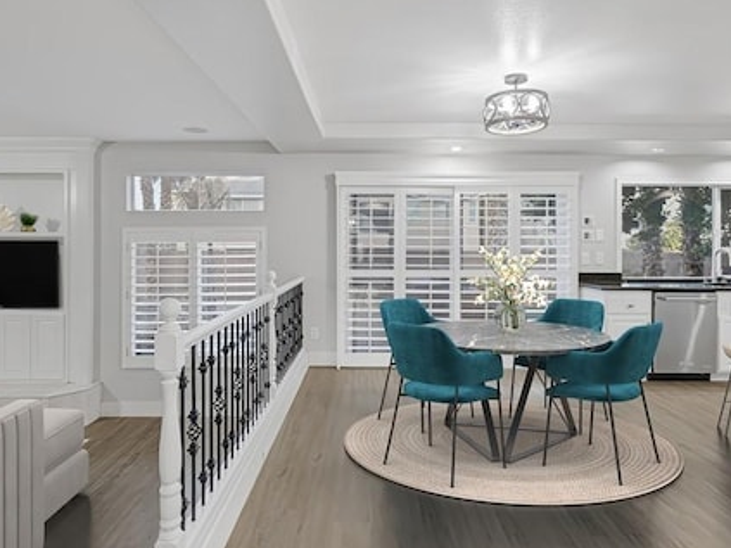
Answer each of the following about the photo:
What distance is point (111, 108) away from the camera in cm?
416

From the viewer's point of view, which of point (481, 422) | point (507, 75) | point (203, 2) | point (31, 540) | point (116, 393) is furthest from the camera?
point (116, 393)

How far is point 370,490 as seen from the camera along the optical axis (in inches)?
122

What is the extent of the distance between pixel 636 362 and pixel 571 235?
2899mm

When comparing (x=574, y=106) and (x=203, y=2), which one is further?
(x=574, y=106)

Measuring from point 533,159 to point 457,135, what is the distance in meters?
1.27

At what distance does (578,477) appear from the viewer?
3188mm

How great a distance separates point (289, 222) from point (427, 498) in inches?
138

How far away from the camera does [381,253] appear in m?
5.76

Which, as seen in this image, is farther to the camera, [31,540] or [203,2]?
[31,540]

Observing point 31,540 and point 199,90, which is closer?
point 31,540

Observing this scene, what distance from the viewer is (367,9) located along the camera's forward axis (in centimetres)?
253

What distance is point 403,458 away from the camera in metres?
3.47

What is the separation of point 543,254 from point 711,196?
7.11 ft

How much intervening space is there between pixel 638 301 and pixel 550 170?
5.47 feet

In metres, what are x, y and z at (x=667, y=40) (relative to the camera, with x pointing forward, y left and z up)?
(2.91, -1.72, 1.33)

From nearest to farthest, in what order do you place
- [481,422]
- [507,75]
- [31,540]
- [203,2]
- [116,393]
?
[203,2] → [31,540] → [507,75] → [481,422] → [116,393]

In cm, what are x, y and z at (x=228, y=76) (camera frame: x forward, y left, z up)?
(301, 79, 115)

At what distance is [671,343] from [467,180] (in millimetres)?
2691

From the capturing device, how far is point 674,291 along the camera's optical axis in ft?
18.0

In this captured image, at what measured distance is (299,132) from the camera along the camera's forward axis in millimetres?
4635

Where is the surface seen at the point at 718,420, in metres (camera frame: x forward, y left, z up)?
(4.20, -2.75, -1.13)

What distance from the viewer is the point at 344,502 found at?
295cm
